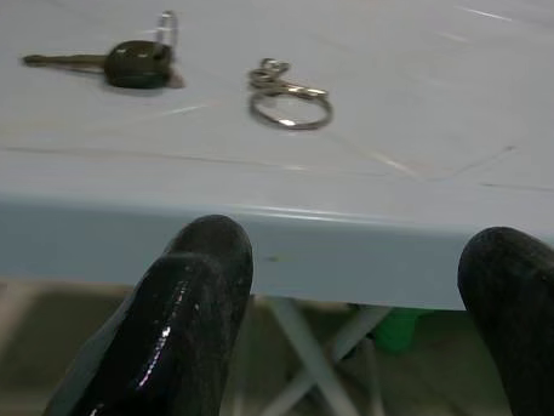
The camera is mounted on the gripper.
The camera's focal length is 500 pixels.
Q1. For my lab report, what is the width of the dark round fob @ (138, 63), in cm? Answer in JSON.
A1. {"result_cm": 3.2}

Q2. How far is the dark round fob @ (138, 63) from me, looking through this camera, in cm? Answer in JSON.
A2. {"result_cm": 24.6}

